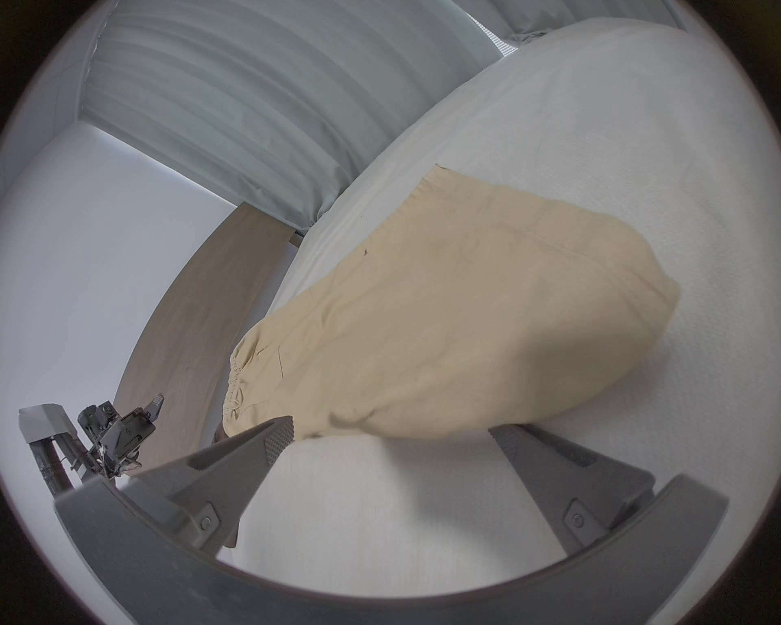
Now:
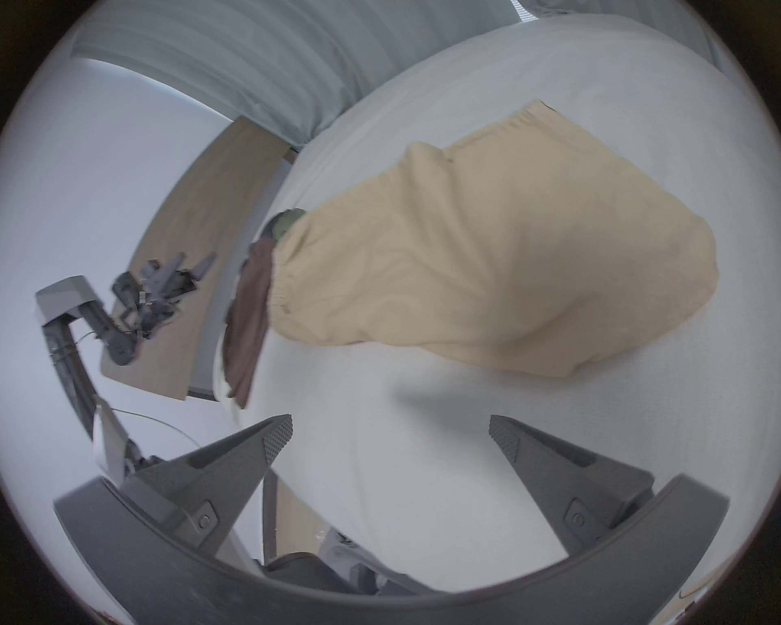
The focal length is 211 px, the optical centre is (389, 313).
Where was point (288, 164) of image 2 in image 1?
[295, 249]
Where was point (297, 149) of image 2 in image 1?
[302, 233]
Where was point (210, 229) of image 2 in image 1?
[212, 324]
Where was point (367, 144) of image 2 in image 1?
[347, 243]
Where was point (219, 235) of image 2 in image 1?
[222, 330]
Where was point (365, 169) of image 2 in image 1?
hidden
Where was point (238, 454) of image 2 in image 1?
on the gripper
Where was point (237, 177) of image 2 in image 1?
[240, 267]
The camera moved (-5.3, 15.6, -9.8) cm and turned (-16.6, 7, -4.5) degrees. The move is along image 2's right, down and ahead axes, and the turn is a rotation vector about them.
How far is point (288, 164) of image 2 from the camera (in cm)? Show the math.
Match in image 1: (295, 249)
Lens distortion: too large to triangulate
Depth ≈ 104.2 cm
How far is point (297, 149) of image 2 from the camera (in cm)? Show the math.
Match in image 1: (302, 233)
Lens distortion: too large to triangulate
Depth ≈ 107.0 cm
